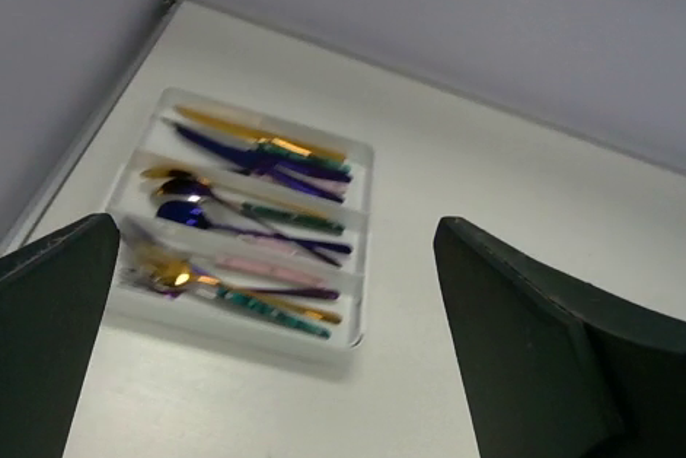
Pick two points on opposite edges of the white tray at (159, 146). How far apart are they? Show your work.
Real size ≈ 27.5 cm
Opposite edges: (111, 193), (365, 252)
Apparent size = √((365 - 111)² + (252 - 193)²) = 261 px
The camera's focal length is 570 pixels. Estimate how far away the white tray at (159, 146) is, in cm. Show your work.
Distance from the camera = focal length · real size / apparent size = 570 · 27.5 / 261 = 60.1 cm
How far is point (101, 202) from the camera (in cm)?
58.5
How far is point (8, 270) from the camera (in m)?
0.102
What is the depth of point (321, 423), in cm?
50.0
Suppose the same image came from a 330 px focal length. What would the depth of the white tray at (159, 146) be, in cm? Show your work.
Distance from the camera = focal length · real size / apparent size = 330 · 27.5 / 261 = 34.8 cm
